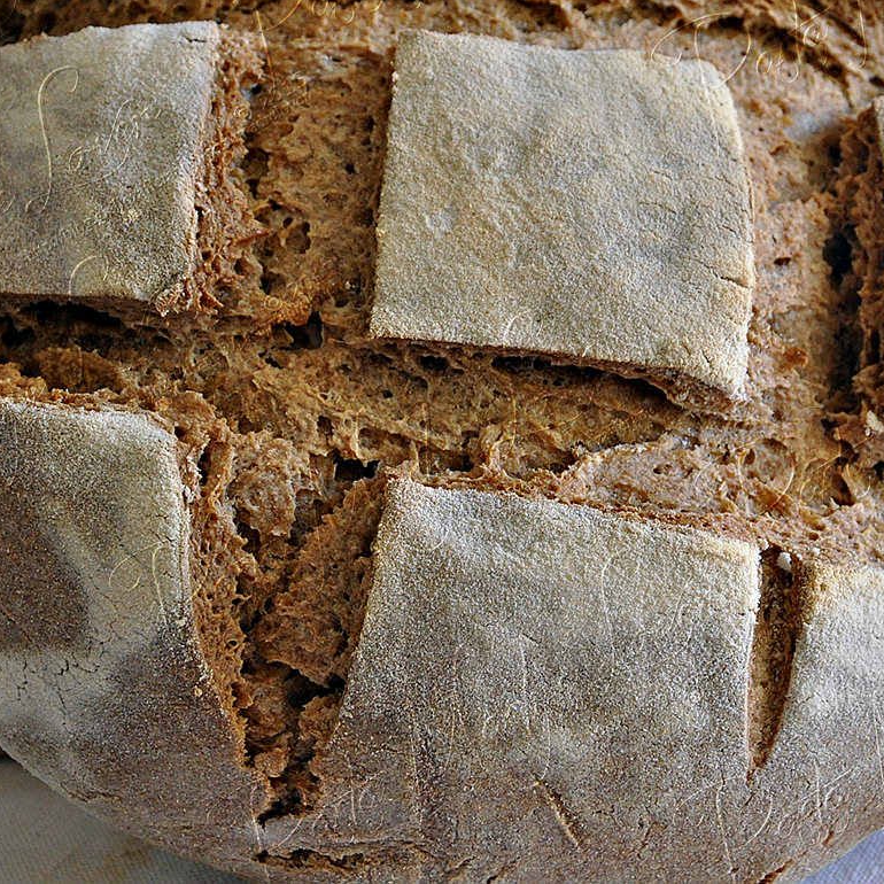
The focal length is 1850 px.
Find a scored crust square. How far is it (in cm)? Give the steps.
Position in the image: (564, 207)
Endpoints: (388, 134), (750, 282)
Size in the image = √((750 - 388)² + (282 - 134)²) = 391 px
True size ≈ 7.3 cm
Distance = focal length · true size / size in the image = 1850 · 7.3 / 391 = 34.5 cm
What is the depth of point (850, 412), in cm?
35.5
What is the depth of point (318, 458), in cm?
34.9
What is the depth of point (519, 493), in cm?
33.9
